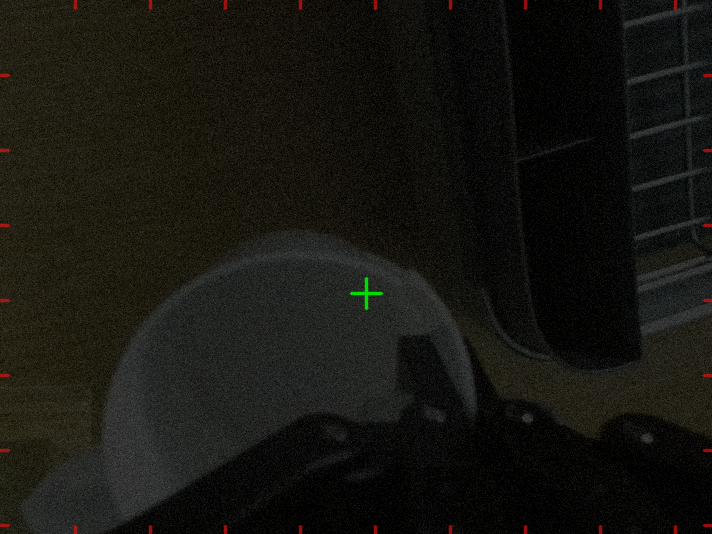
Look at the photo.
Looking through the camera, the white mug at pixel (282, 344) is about 193 mm away.
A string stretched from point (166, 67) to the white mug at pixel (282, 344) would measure 235 mm.
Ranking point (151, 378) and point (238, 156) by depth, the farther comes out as point (238, 156).
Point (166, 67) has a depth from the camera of 375 mm.
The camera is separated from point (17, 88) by 355 mm.
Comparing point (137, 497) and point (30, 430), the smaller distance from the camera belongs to point (137, 497).
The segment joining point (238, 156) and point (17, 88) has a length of 117 mm.
